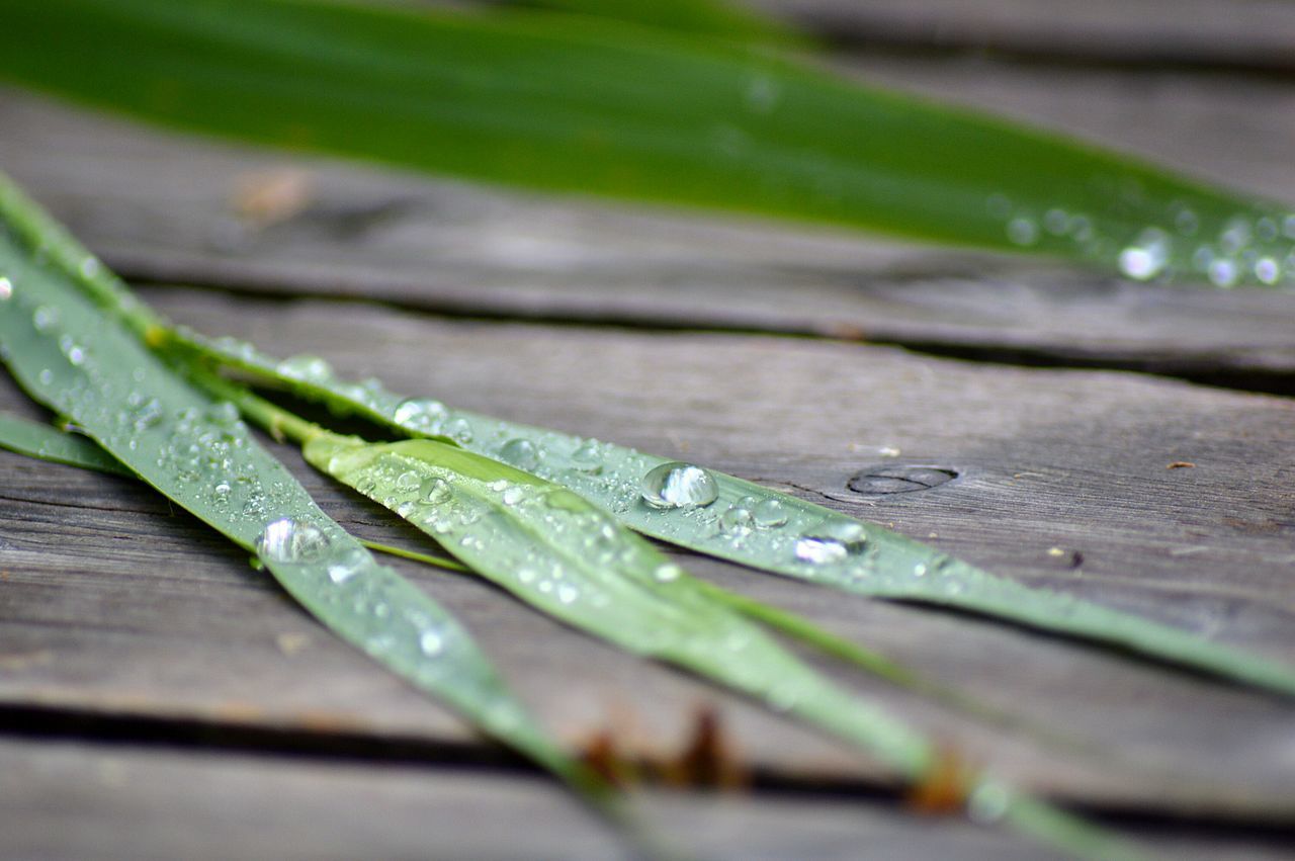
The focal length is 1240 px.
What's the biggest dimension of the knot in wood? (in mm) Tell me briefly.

Physically, the knot in wood is about 11 millimetres in length.

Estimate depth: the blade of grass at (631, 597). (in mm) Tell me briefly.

The distance from the camera to the blade of grass at (631, 597) is 94 millimetres.

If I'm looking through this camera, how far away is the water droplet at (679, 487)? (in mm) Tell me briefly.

In camera coordinates, the water droplet at (679, 487) has a depth of 110 millimetres.

